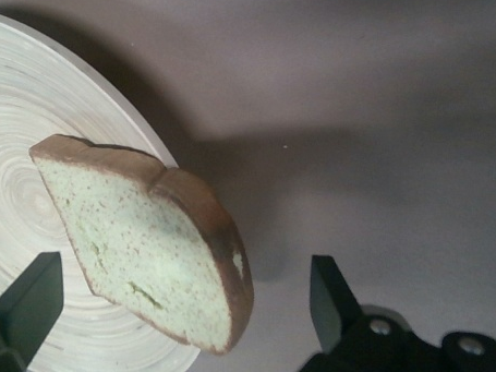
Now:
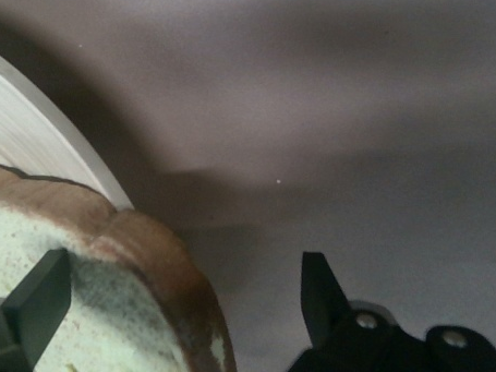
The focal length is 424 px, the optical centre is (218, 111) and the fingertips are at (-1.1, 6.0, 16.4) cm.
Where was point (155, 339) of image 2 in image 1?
[195, 253]
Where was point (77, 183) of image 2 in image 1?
[136, 150]
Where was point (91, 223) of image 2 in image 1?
[149, 176]
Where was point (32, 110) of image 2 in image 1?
[103, 95]
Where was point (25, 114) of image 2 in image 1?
[97, 98]
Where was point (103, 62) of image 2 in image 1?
[150, 57]
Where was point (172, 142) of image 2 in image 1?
[204, 118]
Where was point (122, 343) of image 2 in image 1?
[171, 260]
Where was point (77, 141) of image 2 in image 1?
[137, 118]
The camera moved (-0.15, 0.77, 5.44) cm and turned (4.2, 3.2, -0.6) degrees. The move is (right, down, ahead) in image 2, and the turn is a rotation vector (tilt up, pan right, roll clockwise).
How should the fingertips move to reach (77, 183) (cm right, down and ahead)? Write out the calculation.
In image 1: (136, 150)
Lens distortion: small
With the camera's turn undone = (136, 150) rotated by (-4.2, -3.2, 0.6) degrees = (110, 181)
Parallax in x = 110 - 77 = 33 px
Pixels from centre = 110 - 218 = -108 px
Depth = (focal length · move right - pixels from centre · move ahead) / parallax = (424 · (-0.15) - (-108) · 5.44) / 33 = (-63.6 - (-587.52)) / 33 = 523.92 / 33 = 15.9 cm
Right of the camera = (x - centre x) · depth / focal length = (77 - 218) · 15.9 / 424 = -5.3 cm
Down from the camera = (y - centre y) · depth / focal length = (183 - 111) · 15.9 / 424 = 2.7 cm
Offset = (right, down, depth) - fingertips = (-5.3, 2.7, 15.9) - (-1.1, 6.0, 16.4) = (-4.2, -3.3, -0.5) cm
If I closed now, would that point be between the fingertips? no
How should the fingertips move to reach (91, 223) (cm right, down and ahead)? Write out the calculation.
In image 1: (149, 176)
Lens distortion: small
With the camera's turn undone = (149, 176) rotated by (-4.2, -3.2, 0.6) degrees = (122, 208)
Parallax in x = 122 - 91 = 31 px
Pixels from centre = 122 - 218 = -96 px
Depth = (focal length · move right - pixels from centre · move ahead) / parallax = (424 · (-0.15) - (-96) · 5.44) / 31 = (-63.6 - (-522.24)) / 31 = 458.64 / 31 = 14.8 cm
Right of the camera = (x - centre x) · depth / focal length = (91 - 218) · 14.8 / 424 = -4.4 cm
Down from the camera = (y - centre y) · depth / focal length = (223 - 111) · 14.8 / 424 = 3.9 cm
Offset = (right, down, depth) - fingertips = (-4.4, 3.9, 14.8) - (-1.1, 6.0, 16.4) = (-3.3, -2.1, -1.6) cm
If I closed now, would that point be between the fingertips? no
